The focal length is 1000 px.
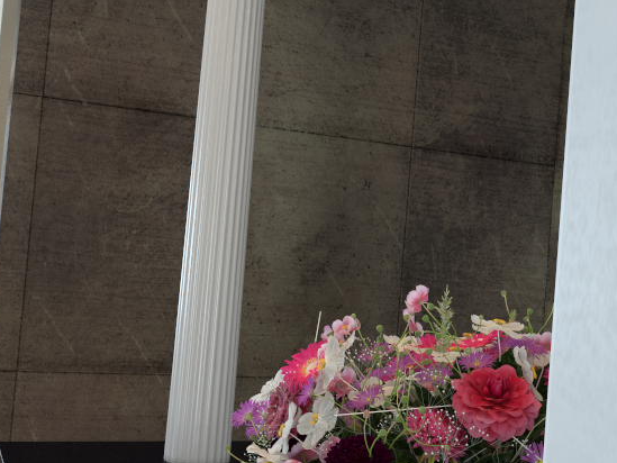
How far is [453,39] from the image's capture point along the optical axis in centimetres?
435

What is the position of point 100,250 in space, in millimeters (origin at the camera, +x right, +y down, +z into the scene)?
(-777, 69, 3858)

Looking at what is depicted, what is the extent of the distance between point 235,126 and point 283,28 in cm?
147

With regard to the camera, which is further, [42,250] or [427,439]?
[42,250]

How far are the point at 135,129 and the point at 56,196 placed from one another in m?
0.38

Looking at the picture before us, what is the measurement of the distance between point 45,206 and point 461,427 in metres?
2.94

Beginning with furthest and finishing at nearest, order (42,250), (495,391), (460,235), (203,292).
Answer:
(460,235) > (42,250) > (203,292) > (495,391)

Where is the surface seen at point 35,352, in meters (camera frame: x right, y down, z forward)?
(-0.99, 0.44, 3.78)

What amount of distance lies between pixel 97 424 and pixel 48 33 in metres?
1.47

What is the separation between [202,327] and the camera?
2712mm

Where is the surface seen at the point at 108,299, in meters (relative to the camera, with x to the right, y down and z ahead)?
(-0.75, 0.26, 3.87)

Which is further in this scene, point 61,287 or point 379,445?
point 61,287

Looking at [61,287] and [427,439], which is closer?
[427,439]

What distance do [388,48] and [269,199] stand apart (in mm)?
840

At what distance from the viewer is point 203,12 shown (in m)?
3.99

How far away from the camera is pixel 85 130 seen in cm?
384

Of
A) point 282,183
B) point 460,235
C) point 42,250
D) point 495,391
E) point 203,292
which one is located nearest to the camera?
point 495,391

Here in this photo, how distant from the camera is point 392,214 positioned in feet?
14.0

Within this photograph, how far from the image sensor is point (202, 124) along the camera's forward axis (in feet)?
9.05

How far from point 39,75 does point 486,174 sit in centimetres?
191

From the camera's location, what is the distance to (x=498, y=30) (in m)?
4.43

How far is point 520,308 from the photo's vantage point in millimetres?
4466

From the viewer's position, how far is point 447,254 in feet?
14.2
